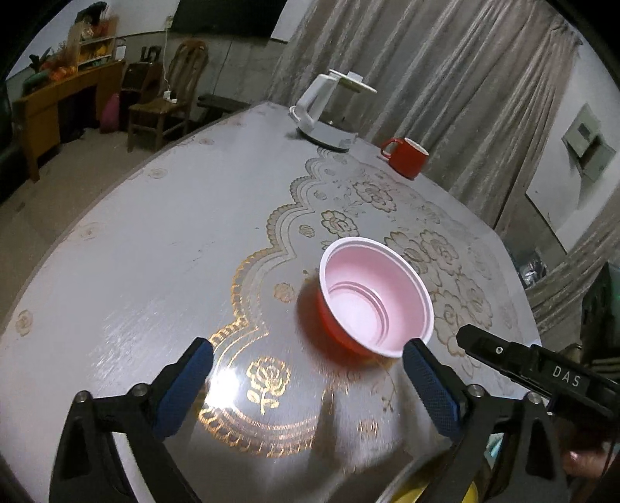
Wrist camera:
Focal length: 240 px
Operator: Which is nearest the camera out of the red mug at <405, 157> and the table at <155, 252>?
(A) the table (B) the red mug
Robot: (A) the table
Operator: Judging from the image, how far is the red mug at <405, 157> from pixel <371, 217>?
(A) 30.5 cm (B) 8.2 cm (C) 4.2 cm (D) 15.8 cm
Robot: (A) 30.5 cm
Operator: Quick one: depth of the white kettle at <322, 105>?
(A) 18.0 cm (B) 8.2 cm (C) 39.4 cm
Robot: (C) 39.4 cm
Operator: Does pixel <254, 431> sit beyond the 30 cm mark from the camera?
(A) No (B) Yes
Robot: (A) No
Operator: Which is nearest the camera out of pixel <371, 217> and the red bowl at <372, 306>?
(A) pixel <371, 217> (B) the red bowl at <372, 306>
Robot: (B) the red bowl at <372, 306>
Operator: How far is pixel <410, 98> from me, looking through this camera?
(A) 63.9 cm (B) 33.5 cm (C) 121.7 cm
Robot: (C) 121.7 cm
Operator: What distance separates the table at <155, 252> from the red bowl at <372, 306>?
(A) 22.4 cm (B) 11.2 cm
Robot: (A) 22.4 cm
Operator: Distance of pixel <483, 334> from the lens?
(A) 49.8 cm (B) 25.9 cm (C) 7.0 cm (D) 13.5 cm
Robot: (D) 13.5 cm
